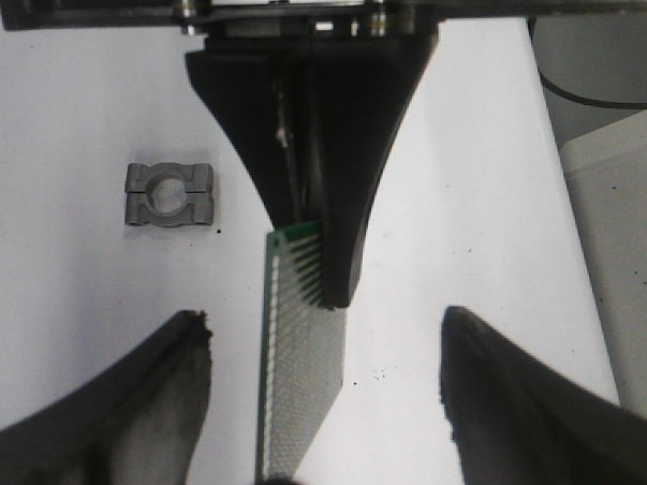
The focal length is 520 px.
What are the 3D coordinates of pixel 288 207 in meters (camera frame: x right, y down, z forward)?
(-0.009, -0.009, 0.128)

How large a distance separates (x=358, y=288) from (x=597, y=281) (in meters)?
0.153

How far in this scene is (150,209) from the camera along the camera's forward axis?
0.317 m

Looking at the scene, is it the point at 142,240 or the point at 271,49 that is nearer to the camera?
the point at 271,49

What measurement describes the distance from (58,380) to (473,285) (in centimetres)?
24.8

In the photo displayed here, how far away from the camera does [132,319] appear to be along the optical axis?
1.034ft

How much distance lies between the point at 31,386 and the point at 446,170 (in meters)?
0.278

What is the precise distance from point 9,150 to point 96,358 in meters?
0.150

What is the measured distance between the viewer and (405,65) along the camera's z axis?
101 mm

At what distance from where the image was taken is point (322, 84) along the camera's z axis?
10.7cm

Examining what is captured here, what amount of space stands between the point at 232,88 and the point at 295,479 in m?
0.242

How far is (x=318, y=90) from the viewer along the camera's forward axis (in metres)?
0.108

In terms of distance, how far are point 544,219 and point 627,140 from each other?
0.316ft

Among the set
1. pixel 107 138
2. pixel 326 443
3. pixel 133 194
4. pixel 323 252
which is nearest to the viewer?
pixel 323 252

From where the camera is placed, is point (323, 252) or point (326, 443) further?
point (326, 443)

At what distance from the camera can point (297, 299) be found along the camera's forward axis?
118 mm

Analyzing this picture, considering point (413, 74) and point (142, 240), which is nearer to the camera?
point (413, 74)

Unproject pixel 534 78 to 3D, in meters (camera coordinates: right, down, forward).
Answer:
(0.134, -0.104, 0.333)

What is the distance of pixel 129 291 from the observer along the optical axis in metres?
0.318

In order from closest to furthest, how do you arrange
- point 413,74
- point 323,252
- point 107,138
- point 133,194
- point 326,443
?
point 413,74 → point 323,252 → point 326,443 → point 133,194 → point 107,138

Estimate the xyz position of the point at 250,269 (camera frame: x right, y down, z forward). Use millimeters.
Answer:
(-44, 16, 317)

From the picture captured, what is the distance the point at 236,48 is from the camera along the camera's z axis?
0.107m

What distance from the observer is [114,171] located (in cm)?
33.5
